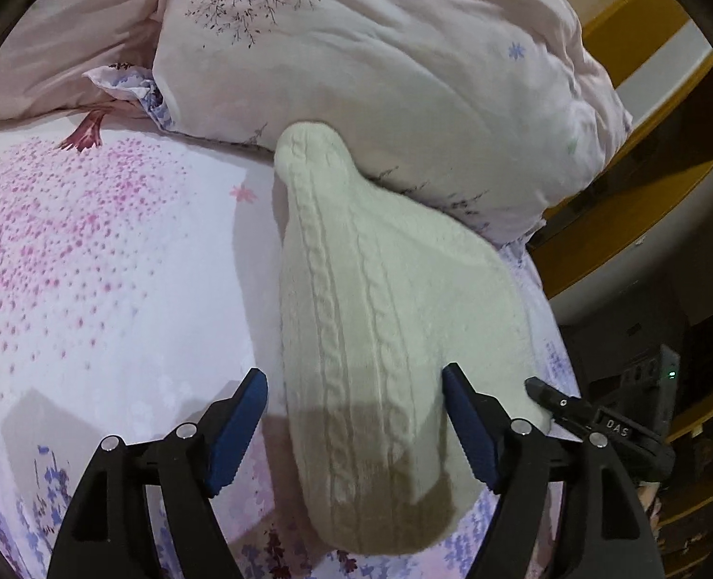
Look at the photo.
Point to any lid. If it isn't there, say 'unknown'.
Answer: unknown
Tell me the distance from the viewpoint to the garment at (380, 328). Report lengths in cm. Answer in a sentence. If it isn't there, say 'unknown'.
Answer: The garment at (380, 328) has a depth from the camera of 11.1 centimetres.
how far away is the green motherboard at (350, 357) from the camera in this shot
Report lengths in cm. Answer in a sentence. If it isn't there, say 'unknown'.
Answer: unknown
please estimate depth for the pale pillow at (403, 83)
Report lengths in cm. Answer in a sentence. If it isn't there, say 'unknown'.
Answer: Looking through the camera, the pale pillow at (403, 83) is about 16.4 centimetres away.
